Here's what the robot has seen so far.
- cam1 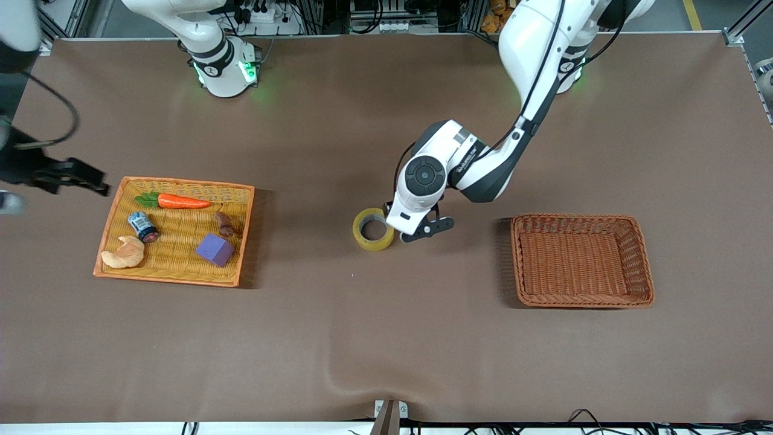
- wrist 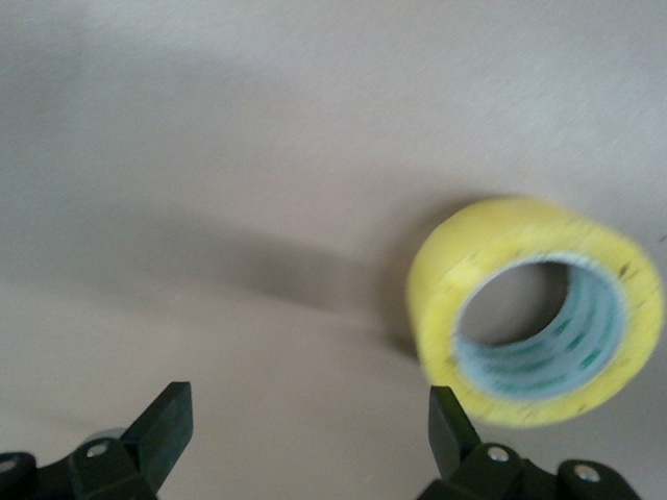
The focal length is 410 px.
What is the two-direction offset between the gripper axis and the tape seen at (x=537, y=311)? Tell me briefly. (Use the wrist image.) Move the gripper 124 millimetres to the right and 24 millimetres up.
